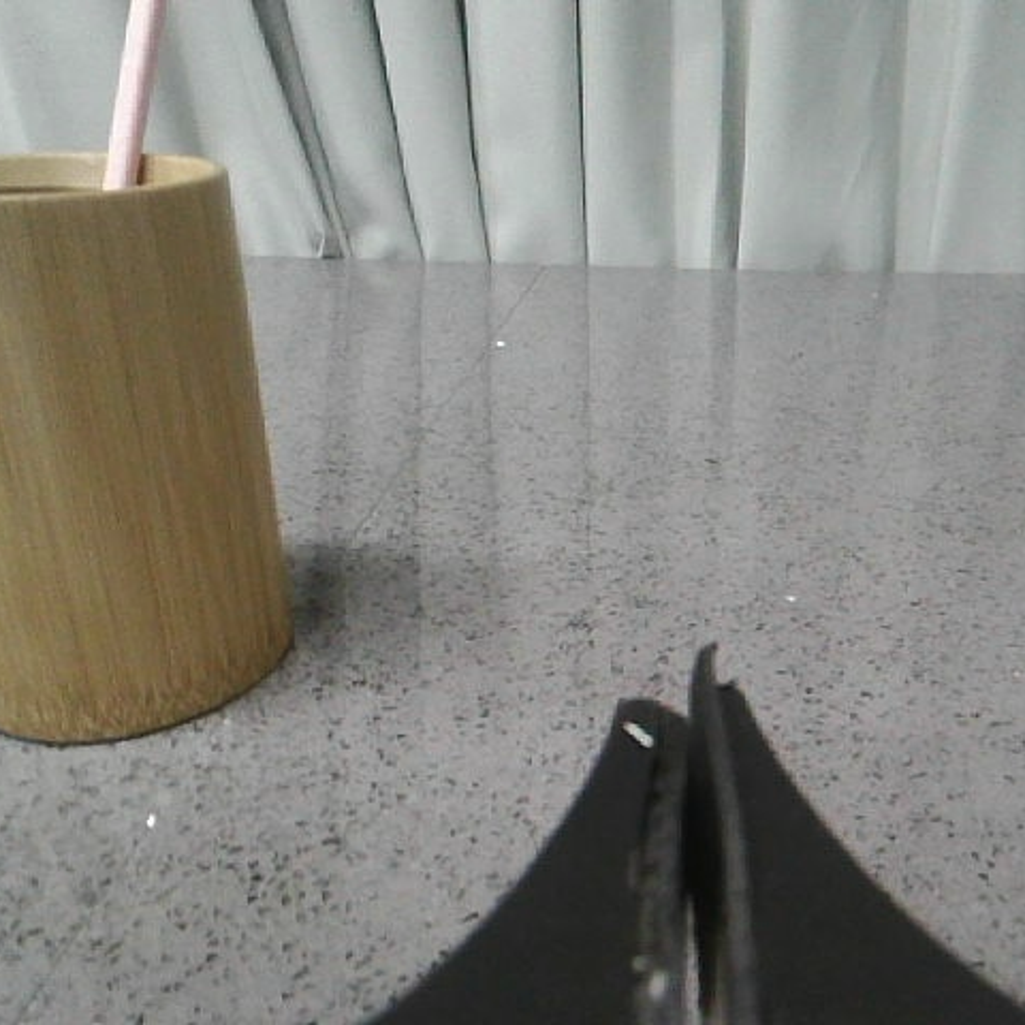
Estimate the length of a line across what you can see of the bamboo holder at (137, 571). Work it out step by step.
Real size ≈ 13.1 cm
Opposite edges: (138, 184), (138, 733)
Size in the image = 733 - 184 = 549 px
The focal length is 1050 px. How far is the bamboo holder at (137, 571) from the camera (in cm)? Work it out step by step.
Distance from the camera = focal length · real size / size in the image = 1050 · 13.1 / 549 = 25.1 cm
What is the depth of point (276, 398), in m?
0.495
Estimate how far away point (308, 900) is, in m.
0.215
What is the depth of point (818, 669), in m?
0.291
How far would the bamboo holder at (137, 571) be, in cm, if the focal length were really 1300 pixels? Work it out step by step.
Distance from the camera = focal length · real size / size in the image = 1300 · 13.1 / 549 = 31.0 cm
